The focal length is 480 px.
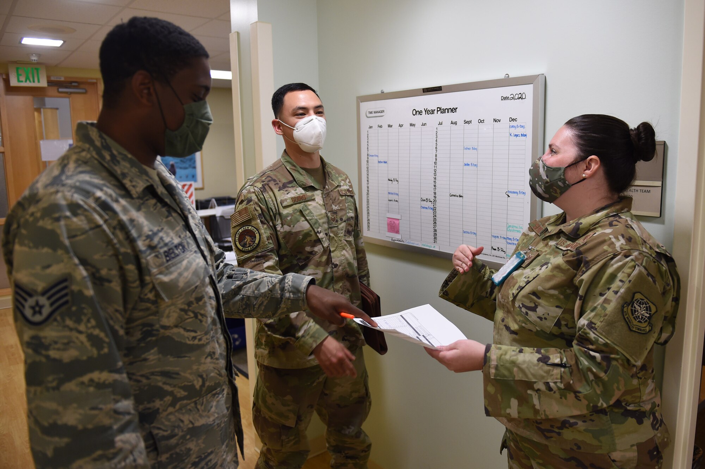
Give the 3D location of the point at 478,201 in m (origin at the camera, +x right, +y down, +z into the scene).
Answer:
(0.49, -0.13, 1.89)

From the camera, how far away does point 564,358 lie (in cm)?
123

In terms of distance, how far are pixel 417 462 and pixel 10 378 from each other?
3.46 metres

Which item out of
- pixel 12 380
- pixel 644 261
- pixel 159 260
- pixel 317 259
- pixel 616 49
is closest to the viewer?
pixel 159 260

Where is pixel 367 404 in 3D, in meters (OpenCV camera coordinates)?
(0.07, 0.75, 2.12)

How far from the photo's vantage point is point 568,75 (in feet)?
5.19

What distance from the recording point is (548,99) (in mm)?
1647

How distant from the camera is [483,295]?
5.57ft

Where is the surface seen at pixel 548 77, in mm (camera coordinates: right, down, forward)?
(662, -532, 1635)

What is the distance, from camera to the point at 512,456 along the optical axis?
5.00 feet

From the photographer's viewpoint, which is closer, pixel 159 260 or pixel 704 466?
pixel 159 260

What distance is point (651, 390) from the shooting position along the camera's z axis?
1.30 m

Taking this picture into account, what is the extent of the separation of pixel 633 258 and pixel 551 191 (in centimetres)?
32

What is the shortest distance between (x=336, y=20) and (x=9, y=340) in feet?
15.0

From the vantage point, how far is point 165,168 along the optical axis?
3.95ft

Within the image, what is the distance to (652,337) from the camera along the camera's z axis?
3.89 feet

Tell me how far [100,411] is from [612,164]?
4.38ft

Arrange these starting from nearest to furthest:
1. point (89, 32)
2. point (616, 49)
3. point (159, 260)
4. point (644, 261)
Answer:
point (159, 260), point (644, 261), point (616, 49), point (89, 32)

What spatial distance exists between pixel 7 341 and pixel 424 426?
4.43 m

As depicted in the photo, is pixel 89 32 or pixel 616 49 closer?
pixel 616 49

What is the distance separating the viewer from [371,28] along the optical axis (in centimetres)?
230

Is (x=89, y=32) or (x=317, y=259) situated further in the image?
(x=89, y=32)

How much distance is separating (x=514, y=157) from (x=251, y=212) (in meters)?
0.98
